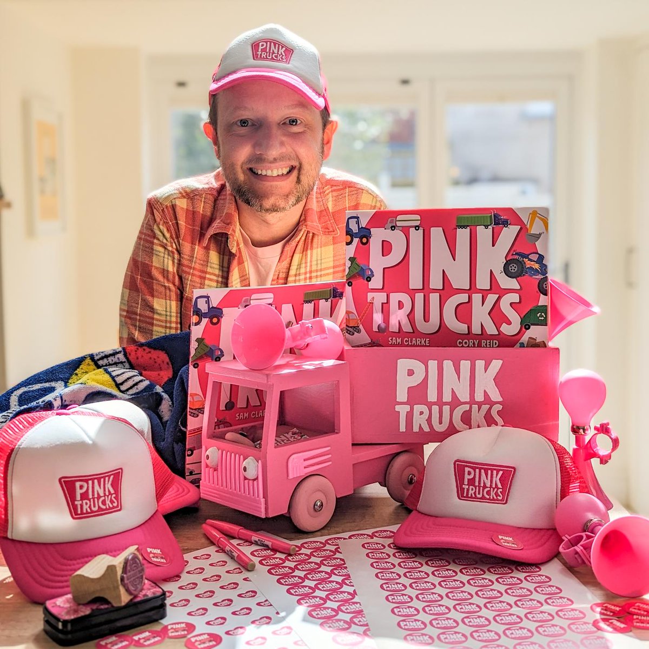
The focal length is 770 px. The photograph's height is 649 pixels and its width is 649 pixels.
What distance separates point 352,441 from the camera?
1.06 metres

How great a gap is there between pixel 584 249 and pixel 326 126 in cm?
345

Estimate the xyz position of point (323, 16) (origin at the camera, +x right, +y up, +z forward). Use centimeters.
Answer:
(0, 142, 357)

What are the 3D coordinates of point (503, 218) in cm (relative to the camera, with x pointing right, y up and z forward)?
(24, 14, 105)

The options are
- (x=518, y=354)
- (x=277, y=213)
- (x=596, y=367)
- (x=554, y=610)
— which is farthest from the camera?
(x=596, y=367)

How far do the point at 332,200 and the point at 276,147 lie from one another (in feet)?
0.68

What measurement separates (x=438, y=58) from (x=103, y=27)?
1.87 meters

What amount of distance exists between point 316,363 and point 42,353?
320cm

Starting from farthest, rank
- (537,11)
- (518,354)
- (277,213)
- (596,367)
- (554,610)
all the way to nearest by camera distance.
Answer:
(596,367) > (537,11) > (277,213) > (518,354) > (554,610)

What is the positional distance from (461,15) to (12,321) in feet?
8.15

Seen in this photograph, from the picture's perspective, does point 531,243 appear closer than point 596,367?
Yes

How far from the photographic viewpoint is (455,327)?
3.50 feet

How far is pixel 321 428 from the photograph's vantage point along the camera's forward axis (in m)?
1.08

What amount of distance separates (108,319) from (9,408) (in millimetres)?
3466

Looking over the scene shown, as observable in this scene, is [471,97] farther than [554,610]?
Yes

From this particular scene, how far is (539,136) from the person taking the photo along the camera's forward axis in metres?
4.57

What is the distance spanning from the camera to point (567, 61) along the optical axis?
443 cm

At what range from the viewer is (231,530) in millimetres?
973

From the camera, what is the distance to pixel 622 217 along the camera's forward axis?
415 centimetres

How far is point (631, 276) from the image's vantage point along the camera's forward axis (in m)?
4.11

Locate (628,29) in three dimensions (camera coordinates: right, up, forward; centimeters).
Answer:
(155, 150, 393)

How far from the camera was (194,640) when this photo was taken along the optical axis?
730 mm

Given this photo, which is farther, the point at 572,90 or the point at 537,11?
the point at 572,90
